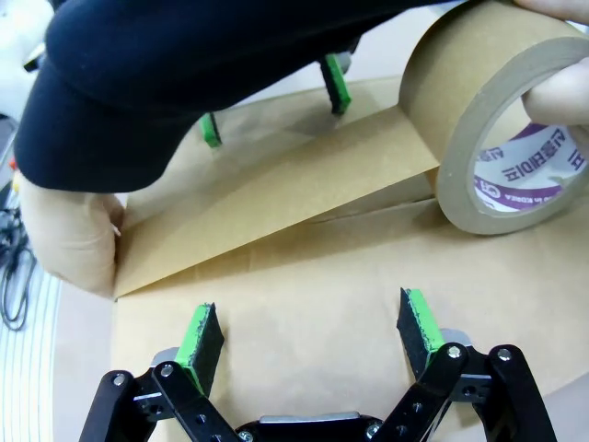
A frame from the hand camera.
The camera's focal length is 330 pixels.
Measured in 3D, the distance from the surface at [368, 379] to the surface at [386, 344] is 1.8 centimeters.
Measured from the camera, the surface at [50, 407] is 36.8 centimeters away.
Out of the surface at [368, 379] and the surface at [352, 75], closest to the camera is the surface at [368, 379].
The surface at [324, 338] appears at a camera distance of 14.7 centimeters.
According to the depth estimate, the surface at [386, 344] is 14.1 centimeters from the camera.
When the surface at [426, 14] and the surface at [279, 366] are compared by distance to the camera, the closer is the surface at [279, 366].
